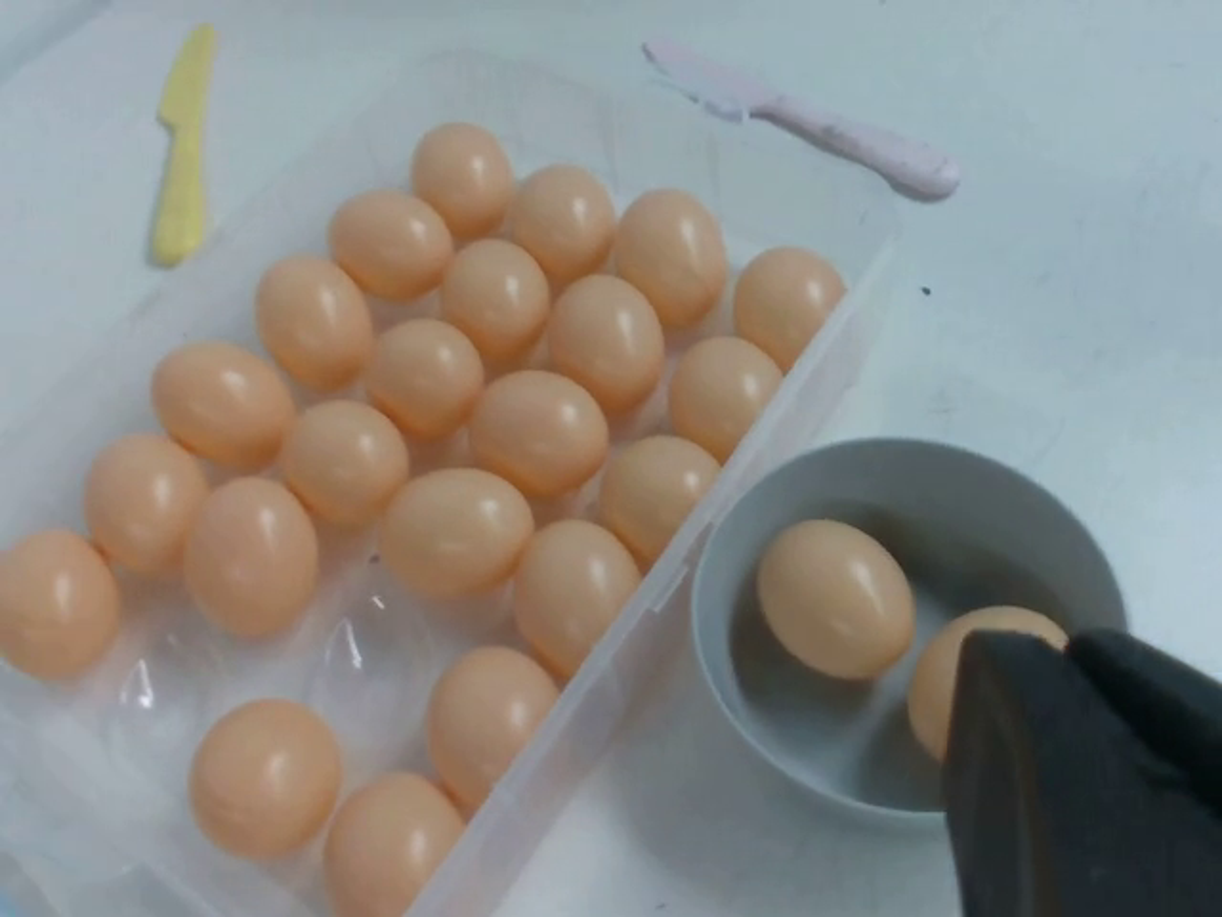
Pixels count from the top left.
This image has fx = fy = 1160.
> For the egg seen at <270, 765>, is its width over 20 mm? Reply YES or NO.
YES
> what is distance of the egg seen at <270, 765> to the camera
341 mm
